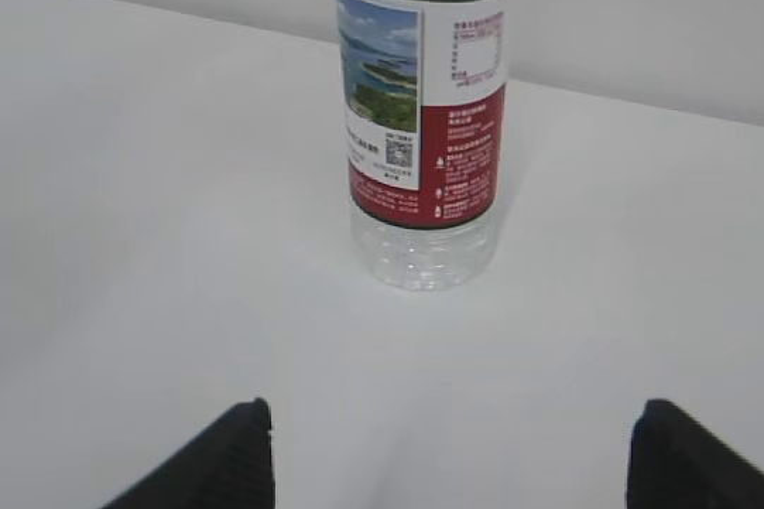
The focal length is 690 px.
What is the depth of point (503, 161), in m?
0.379
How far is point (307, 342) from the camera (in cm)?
27.1
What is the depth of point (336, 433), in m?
0.240
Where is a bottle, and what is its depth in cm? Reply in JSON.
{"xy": [421, 31], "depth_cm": 22.3}
